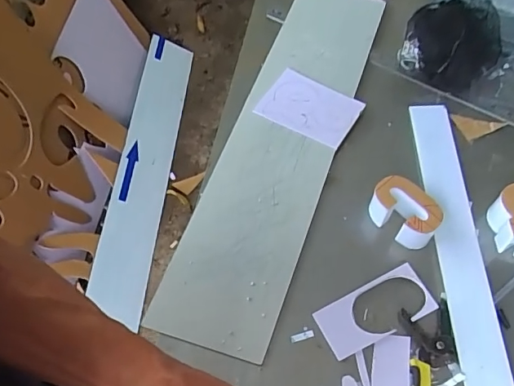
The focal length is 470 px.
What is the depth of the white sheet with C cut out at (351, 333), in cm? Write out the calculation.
Edges: (325, 339), (424, 285)
Real size ≈ 12.6 cm
Apparent size = √((424 − 325)² + (339 − 285)²) = 113 px
Distance from the camera = focal length × real size ÷ apparent size = 470 × 12.6 ÷ 113 = 52.4 cm
